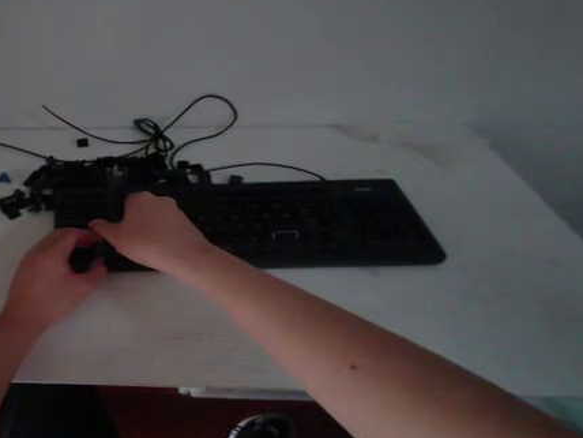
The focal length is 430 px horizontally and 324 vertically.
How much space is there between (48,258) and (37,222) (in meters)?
0.112

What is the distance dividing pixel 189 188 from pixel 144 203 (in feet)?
0.613

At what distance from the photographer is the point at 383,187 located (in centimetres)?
63.0

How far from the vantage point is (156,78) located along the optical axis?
579 mm

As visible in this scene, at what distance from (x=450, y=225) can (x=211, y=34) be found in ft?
1.421

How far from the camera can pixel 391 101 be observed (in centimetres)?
71.8

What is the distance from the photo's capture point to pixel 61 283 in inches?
14.30

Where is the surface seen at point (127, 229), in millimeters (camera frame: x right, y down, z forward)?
(-127, 15, 351)

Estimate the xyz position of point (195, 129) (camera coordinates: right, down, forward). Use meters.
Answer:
(-0.118, -0.163, 0.598)

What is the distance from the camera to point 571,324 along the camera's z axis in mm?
556

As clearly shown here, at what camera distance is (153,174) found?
0.546 meters

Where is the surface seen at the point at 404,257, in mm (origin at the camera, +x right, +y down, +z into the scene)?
(105, 52, 565)

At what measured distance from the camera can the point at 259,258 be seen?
509mm

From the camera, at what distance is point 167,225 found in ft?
1.144

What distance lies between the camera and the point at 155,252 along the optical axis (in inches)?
13.15
